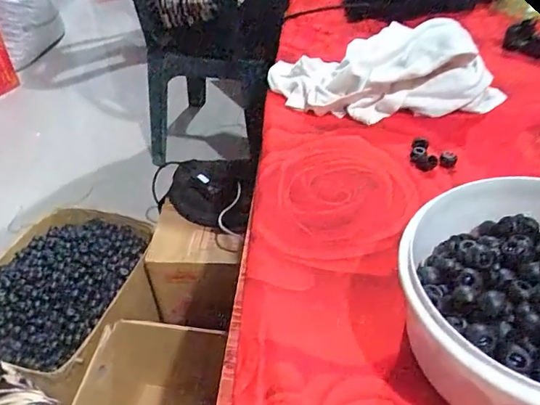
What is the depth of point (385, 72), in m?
0.48
